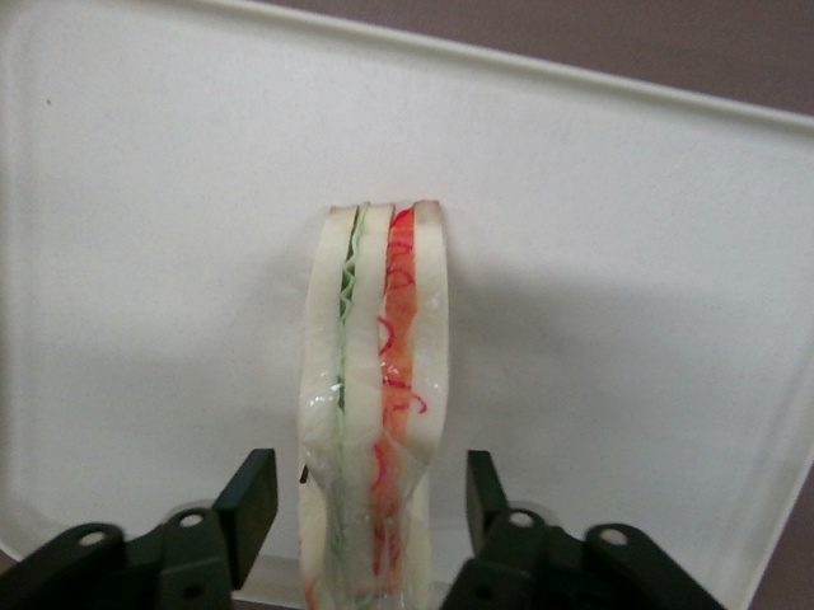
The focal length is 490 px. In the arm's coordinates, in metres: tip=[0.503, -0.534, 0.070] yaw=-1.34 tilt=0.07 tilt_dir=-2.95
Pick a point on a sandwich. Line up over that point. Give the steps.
Sandwich: pixel (377, 407)
Going straight down, the gripper lands at: (373, 469)
Offset right in the image: about 0.003 m
Offset up in the image: about 0.025 m
Image right, in the arm's axes = (cos(yaw), sin(yaw)) = (cos(-1.34), sin(-1.34)) = (0.229, -0.973)
Image up, in the arm's axes = (-sin(yaw), cos(yaw)) = (0.973, 0.229)
Move = offset right * image right + offset up * image up = 0.003 * (0.229, -0.973) + 0.025 * (0.973, 0.229) = (0.025, 0.003) m
New position = tip + move = (0.503, -0.534) + (0.025, 0.003) = (0.528, -0.531) m
Length of the move = sqrt(0.025^2 + 0.003^2) = 0.025 m
Lined up to begin with (within 0.02 m)? 0.025 >= 0.02, so no
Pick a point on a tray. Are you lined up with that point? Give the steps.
Tray: pixel (153, 254)
Going straight down, the gripper lands at: (373, 469)
Offset right in the image: about -0.098 m
Offset up in the image: about 0.065 m
Image right, in the arm's axes = (cos(yaw), sin(yaw)) = (cos(-1.34), sin(-1.34)) = (0.229, -0.973)
Image up, in the arm's axes = (-sin(yaw), cos(yaw)) = (0.973, 0.229)
Move = offset right * image right + offset up * image up = -0.098 * (0.229, -0.973) + 0.065 * (0.973, 0.229) = (0.041, 0.110) m
New position = tip + move = (0.503, -0.534) + (0.041, 0.110) = (0.544, -0.424) m
Length of the move = sqrt(0.041^2 + 0.110^2) = 0.117 m
Lined up (within 0.02 m)? 0.117 >= 0.02, so no
